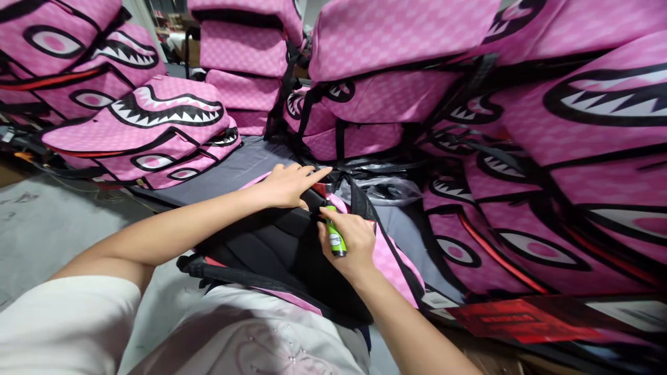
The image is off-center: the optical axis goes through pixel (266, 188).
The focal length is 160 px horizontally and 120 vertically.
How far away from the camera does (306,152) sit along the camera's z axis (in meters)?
0.714

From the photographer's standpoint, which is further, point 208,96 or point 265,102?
point 265,102

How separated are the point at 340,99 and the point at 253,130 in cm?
43.6

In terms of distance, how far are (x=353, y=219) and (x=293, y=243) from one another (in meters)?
0.139

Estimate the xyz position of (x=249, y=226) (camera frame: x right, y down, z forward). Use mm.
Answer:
(-36, 104, 340)

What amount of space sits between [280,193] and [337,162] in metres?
0.486

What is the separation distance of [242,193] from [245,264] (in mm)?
261

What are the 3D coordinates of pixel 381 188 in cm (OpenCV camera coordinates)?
(43.0, 0.0, 61.8)

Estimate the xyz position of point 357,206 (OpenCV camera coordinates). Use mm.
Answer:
(163, 44, 298)

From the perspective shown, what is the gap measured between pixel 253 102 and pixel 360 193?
633 mm

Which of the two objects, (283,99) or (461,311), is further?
(283,99)

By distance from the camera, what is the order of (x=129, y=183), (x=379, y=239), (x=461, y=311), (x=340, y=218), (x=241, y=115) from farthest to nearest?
(x=241, y=115) → (x=129, y=183) → (x=461, y=311) → (x=379, y=239) → (x=340, y=218)

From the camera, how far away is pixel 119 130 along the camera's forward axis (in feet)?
1.569

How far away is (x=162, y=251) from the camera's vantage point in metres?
0.199

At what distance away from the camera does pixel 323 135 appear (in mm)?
589

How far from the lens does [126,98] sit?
530 millimetres

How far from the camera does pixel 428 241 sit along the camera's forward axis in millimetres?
465

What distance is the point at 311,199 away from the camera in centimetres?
31.6

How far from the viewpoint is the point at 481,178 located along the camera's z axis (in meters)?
0.413

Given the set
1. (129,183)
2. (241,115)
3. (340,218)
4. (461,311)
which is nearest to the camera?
(340,218)

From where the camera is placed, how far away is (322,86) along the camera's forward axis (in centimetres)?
49.0

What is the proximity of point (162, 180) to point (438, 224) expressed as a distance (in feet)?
2.806

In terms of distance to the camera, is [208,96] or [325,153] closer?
[208,96]
